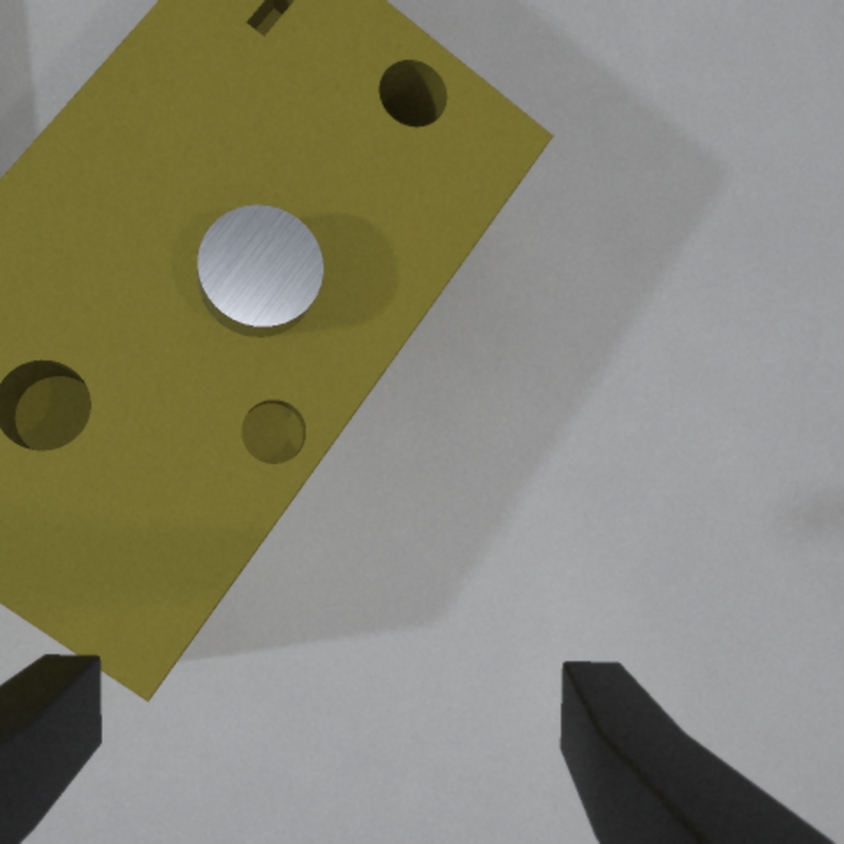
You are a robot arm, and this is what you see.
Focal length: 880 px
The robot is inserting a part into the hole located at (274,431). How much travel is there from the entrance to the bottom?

approx. 0.7 cm

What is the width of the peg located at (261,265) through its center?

approx. 2.8 cm

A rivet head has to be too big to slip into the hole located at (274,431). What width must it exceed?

approx. 1.5 cm

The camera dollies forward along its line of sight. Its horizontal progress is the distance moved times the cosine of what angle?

approx. 74°

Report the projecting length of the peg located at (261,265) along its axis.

approx. 1.2 cm

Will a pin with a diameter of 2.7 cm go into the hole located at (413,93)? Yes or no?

no

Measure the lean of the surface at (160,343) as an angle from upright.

approx. 90°

